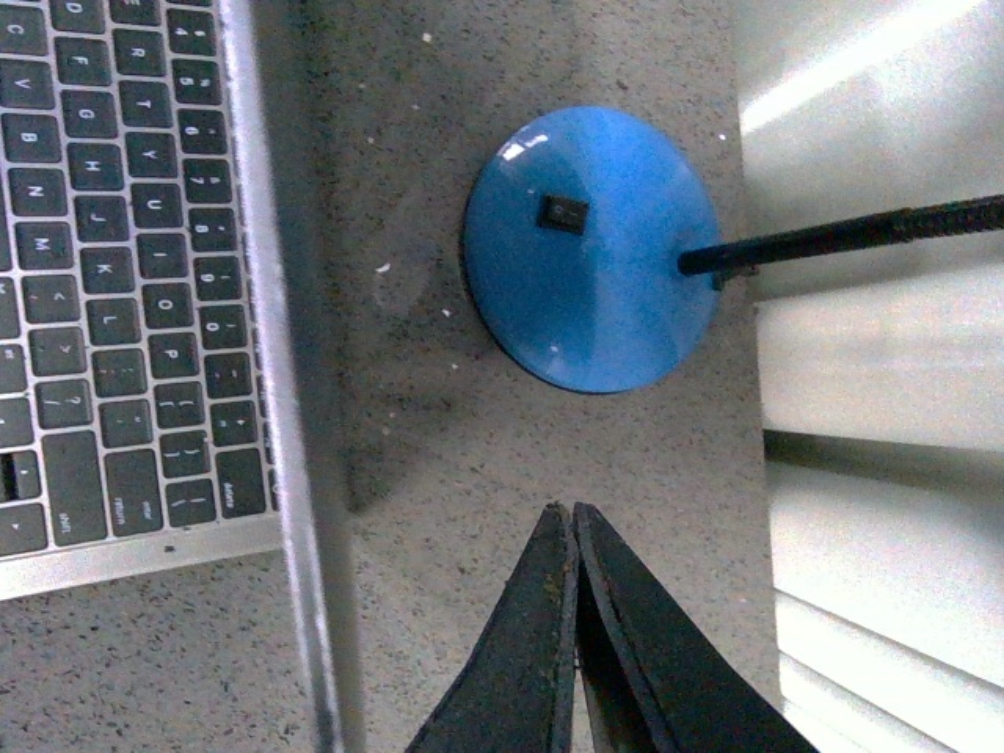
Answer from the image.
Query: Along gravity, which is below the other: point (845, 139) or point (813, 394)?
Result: point (813, 394)
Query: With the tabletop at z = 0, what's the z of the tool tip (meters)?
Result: 0.187 m
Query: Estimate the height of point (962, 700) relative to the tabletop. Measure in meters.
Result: 0.109 m
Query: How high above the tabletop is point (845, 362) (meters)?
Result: 0.061 m
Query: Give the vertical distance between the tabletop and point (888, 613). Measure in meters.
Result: 0.078 m
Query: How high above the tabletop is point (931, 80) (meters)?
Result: 0.109 m
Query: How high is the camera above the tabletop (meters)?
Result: 0.277 m
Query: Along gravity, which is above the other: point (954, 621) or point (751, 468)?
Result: point (954, 621)
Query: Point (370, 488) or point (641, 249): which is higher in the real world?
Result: point (641, 249)
